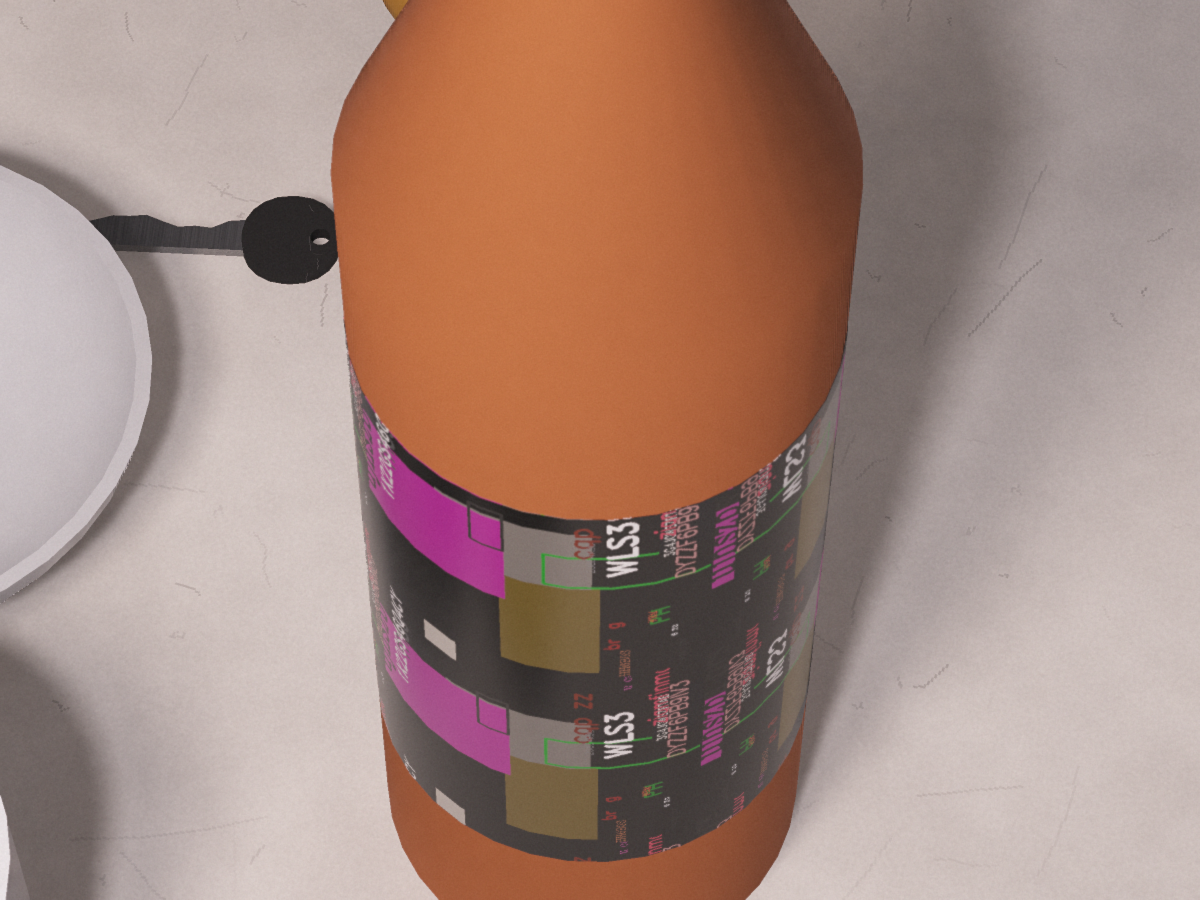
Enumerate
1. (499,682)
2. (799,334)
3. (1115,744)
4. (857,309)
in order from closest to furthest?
(799,334) < (499,682) < (1115,744) < (857,309)

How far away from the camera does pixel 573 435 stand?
505mm

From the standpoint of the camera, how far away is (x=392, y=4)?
728 millimetres

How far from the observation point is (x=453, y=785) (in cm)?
60.9

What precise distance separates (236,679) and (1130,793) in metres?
0.169

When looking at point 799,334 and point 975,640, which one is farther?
point 975,640

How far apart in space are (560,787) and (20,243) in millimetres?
186

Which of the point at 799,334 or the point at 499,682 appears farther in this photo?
the point at 499,682

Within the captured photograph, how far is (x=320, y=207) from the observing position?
29.01 inches

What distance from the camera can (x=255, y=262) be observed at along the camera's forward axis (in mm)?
729

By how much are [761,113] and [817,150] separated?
17 millimetres

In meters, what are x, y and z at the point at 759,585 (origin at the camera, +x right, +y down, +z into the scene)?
(0.025, 0.021, 0.557)

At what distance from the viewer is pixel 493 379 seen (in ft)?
1.633

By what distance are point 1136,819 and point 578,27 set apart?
0.843 ft

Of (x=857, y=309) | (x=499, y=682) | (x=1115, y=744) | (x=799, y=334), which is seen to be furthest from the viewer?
(x=857, y=309)

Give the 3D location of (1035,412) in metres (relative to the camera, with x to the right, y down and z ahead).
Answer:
(0.086, -0.007, 0.714)

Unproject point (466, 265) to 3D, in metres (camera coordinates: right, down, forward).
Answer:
(-0.018, -0.025, 0.488)

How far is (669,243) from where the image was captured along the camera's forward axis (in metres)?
0.483

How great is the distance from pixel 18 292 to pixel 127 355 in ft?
0.122

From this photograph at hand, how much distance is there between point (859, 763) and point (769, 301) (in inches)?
7.64

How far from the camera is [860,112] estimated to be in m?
0.755

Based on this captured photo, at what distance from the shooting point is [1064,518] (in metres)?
0.701
